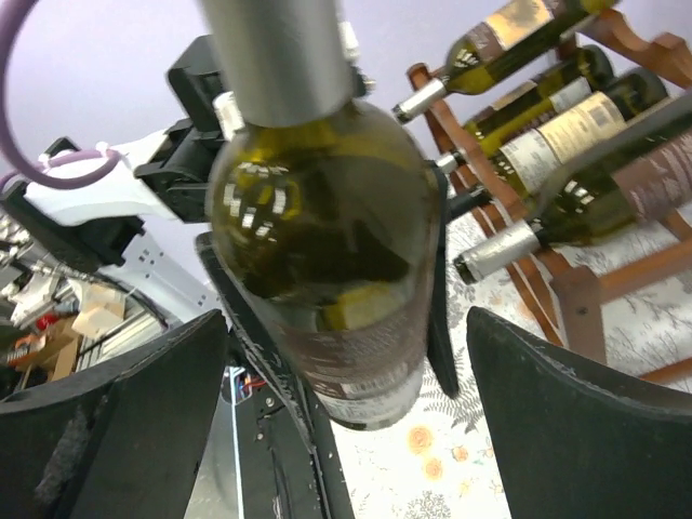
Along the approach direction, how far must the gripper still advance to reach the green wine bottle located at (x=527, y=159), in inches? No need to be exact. 13
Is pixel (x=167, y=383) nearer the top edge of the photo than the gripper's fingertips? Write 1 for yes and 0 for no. 0
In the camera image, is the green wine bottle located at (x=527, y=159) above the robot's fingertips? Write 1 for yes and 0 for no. 1
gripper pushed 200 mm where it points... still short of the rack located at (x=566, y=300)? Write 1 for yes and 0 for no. 0
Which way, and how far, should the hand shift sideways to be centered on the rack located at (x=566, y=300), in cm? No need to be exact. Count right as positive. +16
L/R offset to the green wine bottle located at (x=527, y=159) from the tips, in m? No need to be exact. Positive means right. +0.22
